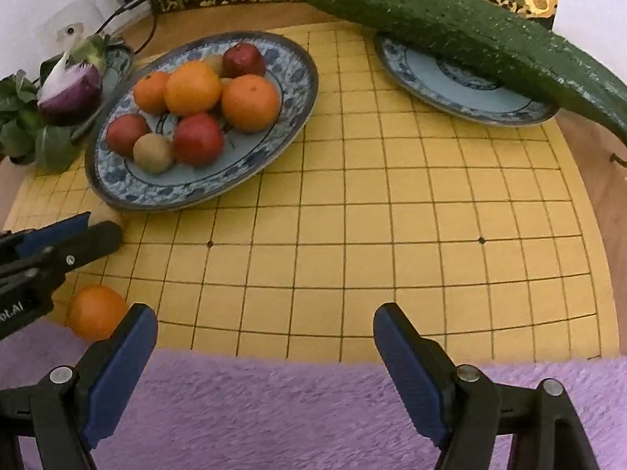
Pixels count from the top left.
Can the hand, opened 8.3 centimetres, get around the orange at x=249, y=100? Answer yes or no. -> yes
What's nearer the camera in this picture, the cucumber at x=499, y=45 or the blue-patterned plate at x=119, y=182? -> the cucumber
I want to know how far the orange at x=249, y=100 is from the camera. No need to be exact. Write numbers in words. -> eighteen centimetres
